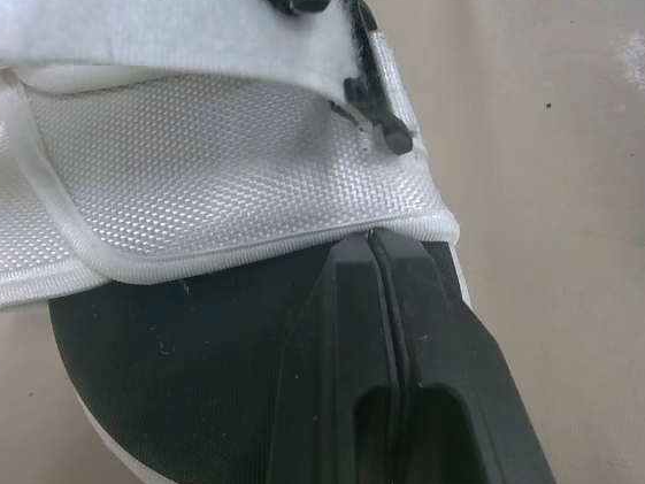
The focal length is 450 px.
* **nearer the camera, the surface at [1, 155] or the surface at [198, 6]:** the surface at [198, 6]
* **est. distance the surface at [237, 354] to the surface at [198, 6]:** 63 mm
* **foreground pick, the surface at [342, 179] vs the surface at [309, 14]:** the surface at [309, 14]
* **depth of the surface at [271, 261]:** 95 mm
* **camera range to the surface at [237, 354]:** 92 mm
